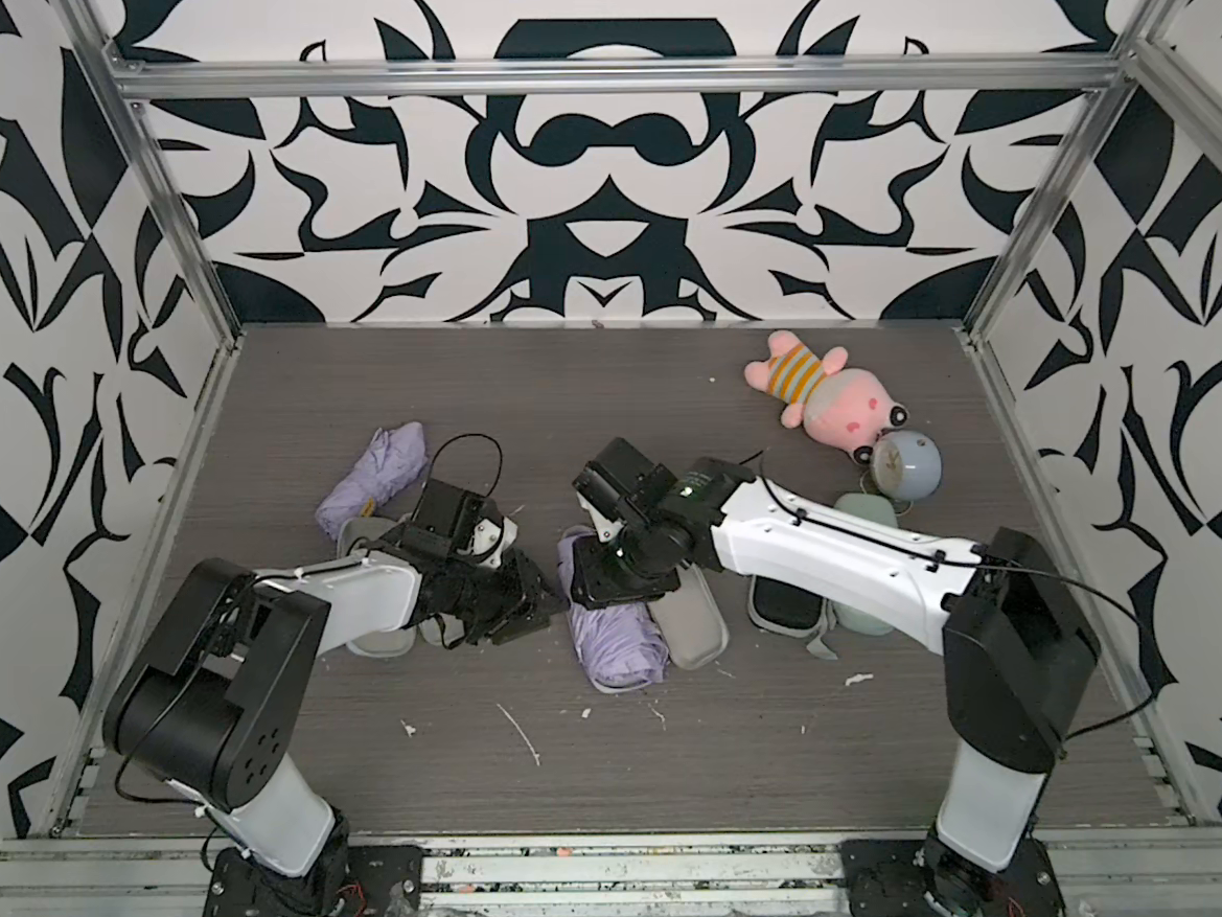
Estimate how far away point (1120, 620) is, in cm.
97.9
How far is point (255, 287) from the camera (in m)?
1.210
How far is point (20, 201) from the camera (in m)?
0.815
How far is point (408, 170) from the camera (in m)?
1.071
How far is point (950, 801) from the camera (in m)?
0.622
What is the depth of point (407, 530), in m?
0.766
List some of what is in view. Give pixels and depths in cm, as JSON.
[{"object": "pink plush pig toy", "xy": [844, 408], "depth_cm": 104.9}, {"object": "blue round alarm clock", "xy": [906, 466], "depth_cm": 97.4}]
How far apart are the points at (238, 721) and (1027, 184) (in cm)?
113.4
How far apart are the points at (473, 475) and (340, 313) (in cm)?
52.4
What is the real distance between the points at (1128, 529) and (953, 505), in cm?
19.1
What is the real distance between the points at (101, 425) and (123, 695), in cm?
59.1
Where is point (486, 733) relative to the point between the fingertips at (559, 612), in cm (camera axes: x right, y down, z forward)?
-7.8, 11.7, -5.0
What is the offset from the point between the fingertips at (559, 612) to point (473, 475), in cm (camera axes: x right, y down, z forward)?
-9.3, -16.0, -4.9
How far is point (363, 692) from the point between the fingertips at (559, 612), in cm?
23.5
